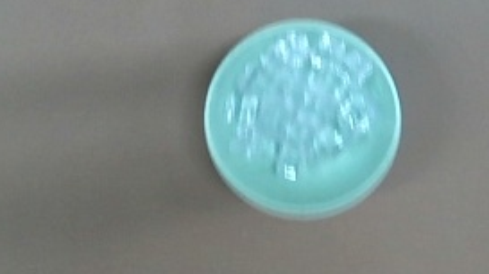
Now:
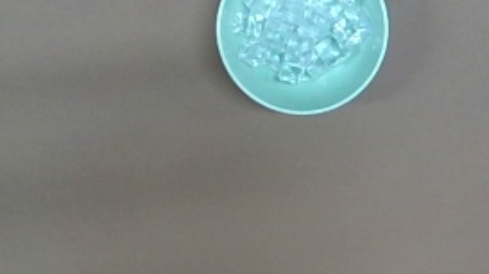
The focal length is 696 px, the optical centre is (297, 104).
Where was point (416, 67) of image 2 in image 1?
[431, 152]
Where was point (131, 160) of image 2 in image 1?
[111, 258]
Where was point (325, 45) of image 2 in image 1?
[328, 133]
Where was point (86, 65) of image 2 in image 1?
[60, 153]
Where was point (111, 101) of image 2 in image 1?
[89, 192]
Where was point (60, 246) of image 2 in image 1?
out of view
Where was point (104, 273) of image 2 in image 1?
out of view
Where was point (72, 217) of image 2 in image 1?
out of view
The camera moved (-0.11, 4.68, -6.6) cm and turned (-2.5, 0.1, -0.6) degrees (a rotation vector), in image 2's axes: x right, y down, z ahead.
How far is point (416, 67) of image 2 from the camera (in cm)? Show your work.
Same point in image 1: (431, 152)
Lens distortion: small
Corrected for the turn = (431, 152) rotated by (2.5, -0.1, 0.6) degrees = (429, 123)
Shift in y = 123 - 67 = 56 px
Pixels from centre = 123 - 104 = 19 px
Depth = (focal length * move down - pixels from centre * move ahead) / shift = (696 * 4.68 - 19 * (-6.6)) / 56 = (3257.28 - (-125.4)) / 56 = 3382.68 / 56 = 60.4 cm
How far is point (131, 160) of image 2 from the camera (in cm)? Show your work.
Same point in image 1: (111, 258)
Lens distortion: small
Corrected for the turn = (111, 258) rotated by (2.5, -0.1, 0.6) degrees = (110, 225)
Shift in y = 225 - 160 = 65 px
Pixels from centre = 225 - 104 = 121 px
Depth = (focal length * move down - pixels from centre * move ahead) / shift = (696 * 4.68 - 121 * (-6.6)) / 65 = (3257.28 - (-798.6)) / 65 = 4055.88 / 65 = 62.4 cm
